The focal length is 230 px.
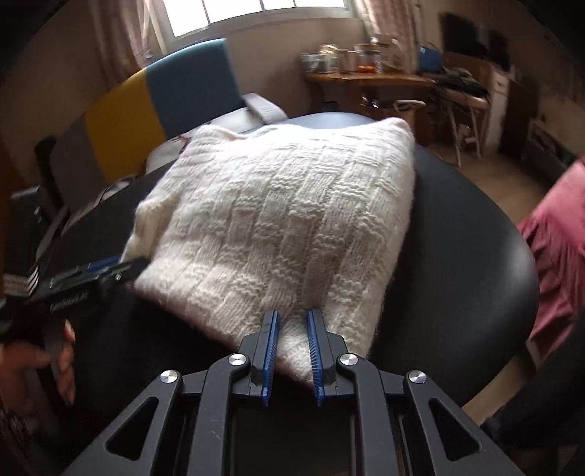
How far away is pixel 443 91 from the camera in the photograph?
810mm

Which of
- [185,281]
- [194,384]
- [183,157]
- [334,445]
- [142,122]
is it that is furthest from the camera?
[142,122]

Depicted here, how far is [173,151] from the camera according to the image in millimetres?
694

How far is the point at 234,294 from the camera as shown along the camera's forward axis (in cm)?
12.9

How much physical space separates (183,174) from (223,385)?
21.5 cm

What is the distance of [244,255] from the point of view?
5.45 inches

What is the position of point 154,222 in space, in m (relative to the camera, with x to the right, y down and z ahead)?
(-0.135, -0.031, 0.186)

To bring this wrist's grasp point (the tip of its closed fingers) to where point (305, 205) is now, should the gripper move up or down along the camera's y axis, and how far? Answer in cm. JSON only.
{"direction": "up", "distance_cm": 6.5}

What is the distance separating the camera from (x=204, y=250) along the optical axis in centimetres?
15.3

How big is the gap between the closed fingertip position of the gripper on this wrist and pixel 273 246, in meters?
0.044

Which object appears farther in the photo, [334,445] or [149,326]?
[149,326]

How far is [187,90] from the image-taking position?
0.697m

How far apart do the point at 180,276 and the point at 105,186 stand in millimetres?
1160

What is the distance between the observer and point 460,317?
0.430 feet

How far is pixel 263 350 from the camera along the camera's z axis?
8.6 cm

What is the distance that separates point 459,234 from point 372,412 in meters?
0.198

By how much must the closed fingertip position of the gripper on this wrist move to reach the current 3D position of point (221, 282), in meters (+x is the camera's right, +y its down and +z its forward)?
(-0.046, -0.019, 0.007)

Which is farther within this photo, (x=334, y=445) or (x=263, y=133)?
(x=263, y=133)

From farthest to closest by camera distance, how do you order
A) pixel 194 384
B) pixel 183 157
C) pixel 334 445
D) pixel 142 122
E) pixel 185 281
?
pixel 142 122, pixel 183 157, pixel 185 281, pixel 334 445, pixel 194 384

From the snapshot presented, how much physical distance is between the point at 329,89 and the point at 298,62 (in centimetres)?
25.4

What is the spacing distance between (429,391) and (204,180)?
0.716 feet

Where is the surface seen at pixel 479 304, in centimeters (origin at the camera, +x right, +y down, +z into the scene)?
(15.0, 4.0, 13.2)

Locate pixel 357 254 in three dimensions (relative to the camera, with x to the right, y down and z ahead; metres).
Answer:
(0.034, 0.000, 0.116)

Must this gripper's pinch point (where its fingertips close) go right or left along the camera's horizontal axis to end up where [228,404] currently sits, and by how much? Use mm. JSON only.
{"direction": "left", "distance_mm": 21}

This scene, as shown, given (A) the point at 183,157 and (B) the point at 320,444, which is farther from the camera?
(A) the point at 183,157

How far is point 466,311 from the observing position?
13.2 centimetres

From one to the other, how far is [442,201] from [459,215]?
0.026 meters
